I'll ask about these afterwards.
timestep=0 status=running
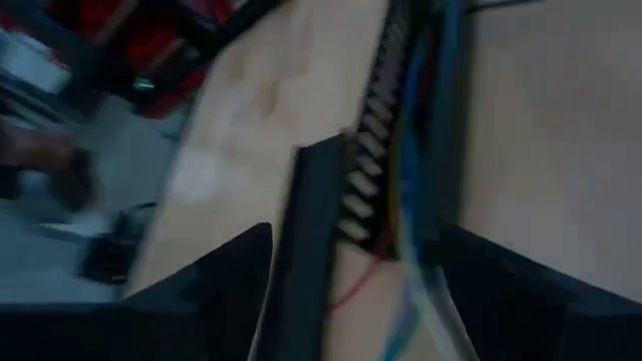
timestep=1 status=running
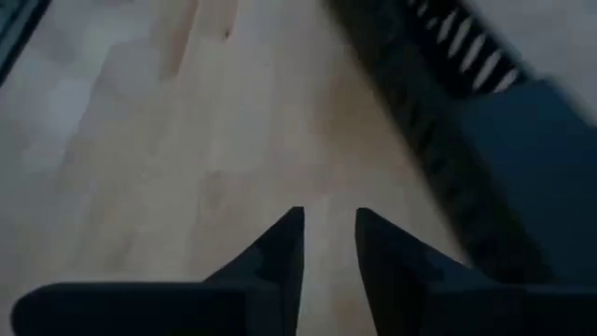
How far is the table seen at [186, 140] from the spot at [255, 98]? ~61 millimetres.
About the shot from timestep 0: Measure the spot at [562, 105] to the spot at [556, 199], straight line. ~60 millimetres.
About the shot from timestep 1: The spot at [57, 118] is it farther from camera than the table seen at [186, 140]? Yes.
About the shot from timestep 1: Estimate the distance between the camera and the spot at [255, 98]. ~235 millimetres.
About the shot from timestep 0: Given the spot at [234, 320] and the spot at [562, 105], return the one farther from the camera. The spot at [562, 105].
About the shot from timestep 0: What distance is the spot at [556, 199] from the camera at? ~160 millimetres.
